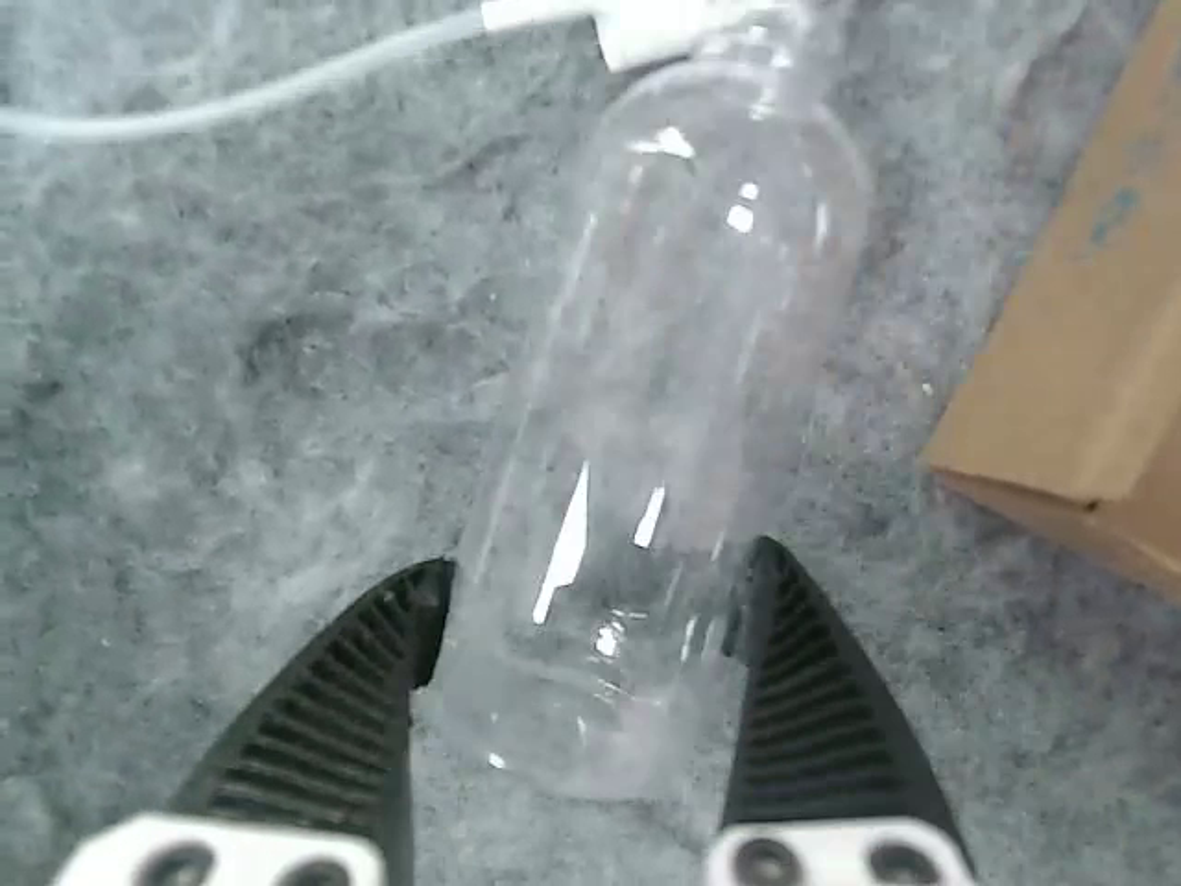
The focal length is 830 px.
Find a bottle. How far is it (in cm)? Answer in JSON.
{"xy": [694, 312], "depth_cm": 13.4}
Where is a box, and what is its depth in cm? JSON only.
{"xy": [1060, 432], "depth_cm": 9.1}
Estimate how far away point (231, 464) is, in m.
0.143
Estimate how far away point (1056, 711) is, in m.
0.133
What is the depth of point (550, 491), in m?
0.131
